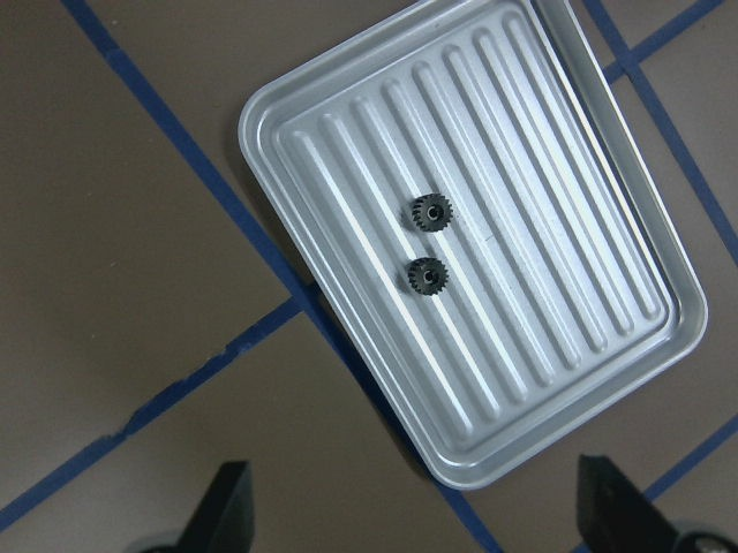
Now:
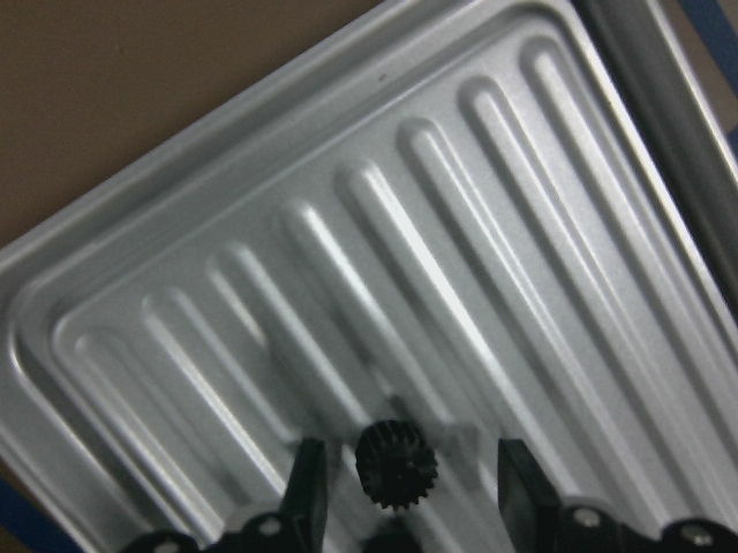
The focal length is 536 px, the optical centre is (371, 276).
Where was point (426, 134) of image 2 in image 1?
[455, 53]
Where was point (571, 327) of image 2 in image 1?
[521, 156]
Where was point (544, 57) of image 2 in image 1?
[514, 21]
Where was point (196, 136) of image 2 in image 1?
[355, 42]
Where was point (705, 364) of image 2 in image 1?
[590, 184]
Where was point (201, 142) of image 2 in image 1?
[356, 45]
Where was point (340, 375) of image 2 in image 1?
[407, 167]
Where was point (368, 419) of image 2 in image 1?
[419, 192]
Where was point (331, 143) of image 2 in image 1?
[411, 53]
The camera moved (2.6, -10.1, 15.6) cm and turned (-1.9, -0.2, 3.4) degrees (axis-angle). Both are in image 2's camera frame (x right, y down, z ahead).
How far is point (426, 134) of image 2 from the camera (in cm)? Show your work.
Match in image 1: (455, 53)
Lens distortion: small
Without the rotation = (455, 53) rotated by (1.9, 0.2, -3.4) degrees = (444, 27)
Disparity in y = 27 − 134 = -107 px
Pixels from centre = 27 − 276 = -249 px
Depth = (focal length × move down − pixels from centre × move ahead) ÷ disparity = (536 × (-10.1) − (-249) × 15.6) ÷ (-107) = (-5413.6 − (-3884.4)) ÷ (-107) = -1529.2 ÷ (-107) = 14.3 cm
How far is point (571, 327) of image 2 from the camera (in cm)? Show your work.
Match in image 1: (521, 156)
Lens distortion: small
Without the rotation = (521, 156) rotated by (1.9, 0.2, -3.4) degrees = (516, 128)
Disparity in y = 128 − 327 = -199 px
Pixels from centre = 128 − 276 = -148 px
Depth = (focal length × move down − pixels from centre × move ahead) ÷ disparity = (536 × (-10.1) − (-148) × 15.6) ÷ (-199) = (-5413.6 − (-2308.8)) ÷ (-199) = -3104.8 ÷ (-199) = 15.6 cm
